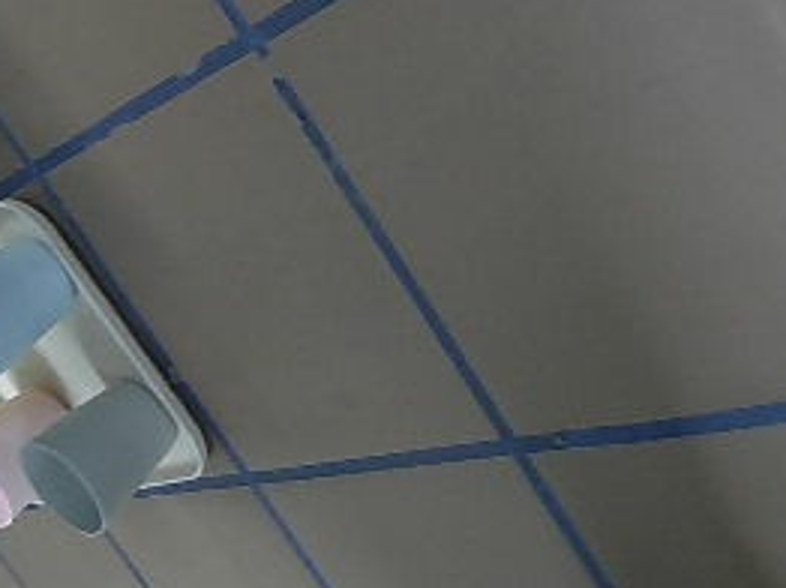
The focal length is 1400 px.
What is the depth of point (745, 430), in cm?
58.7
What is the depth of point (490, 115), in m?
0.58
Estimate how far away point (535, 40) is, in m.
0.54
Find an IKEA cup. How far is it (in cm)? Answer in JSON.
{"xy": [97, 454], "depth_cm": 87.1}
